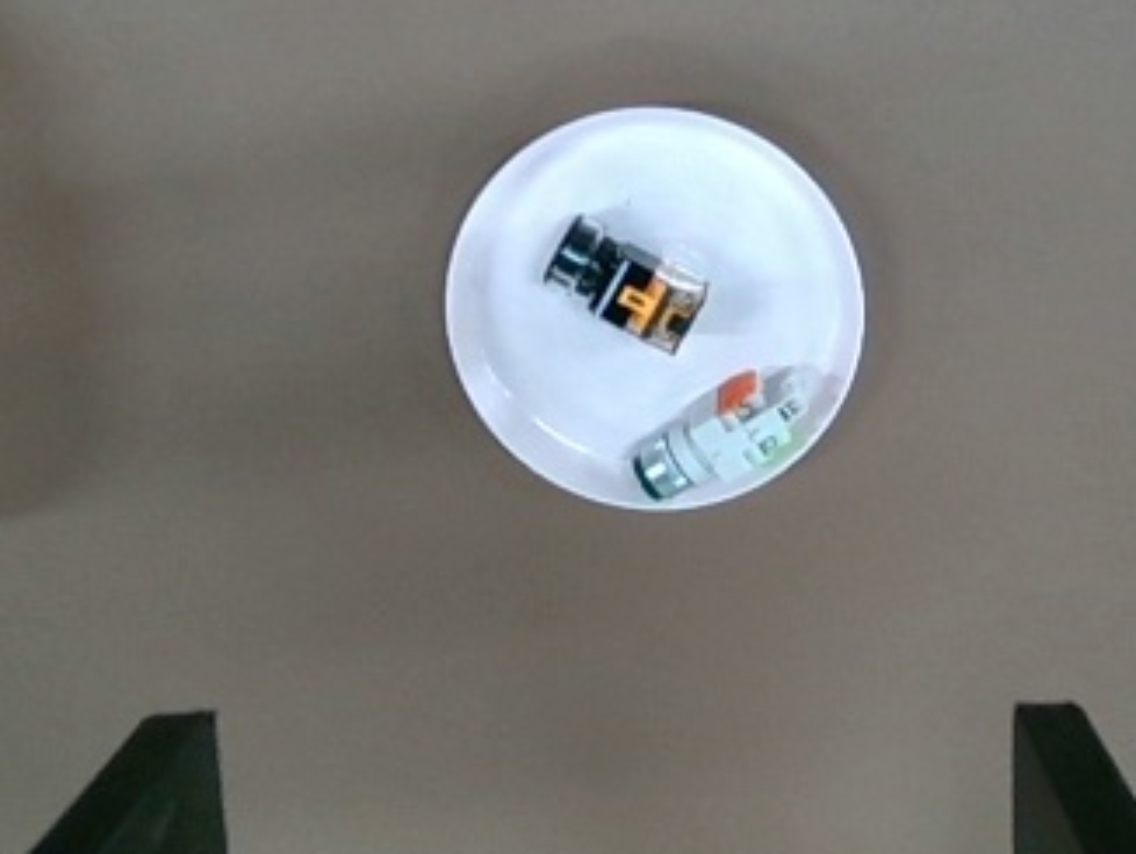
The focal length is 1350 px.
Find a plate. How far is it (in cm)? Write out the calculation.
Pixel: (684, 186)
Edges: (447, 308), (862, 308)
Span in pixels = 862 − 447 = 415 px
True span ≈ 18.4 cm
Depth = focal length × true span / span in pixels = 1350 × 18.4 / 415 = 59.9 cm
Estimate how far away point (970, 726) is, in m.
0.655
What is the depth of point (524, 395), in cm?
61.9
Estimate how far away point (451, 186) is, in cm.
60.4
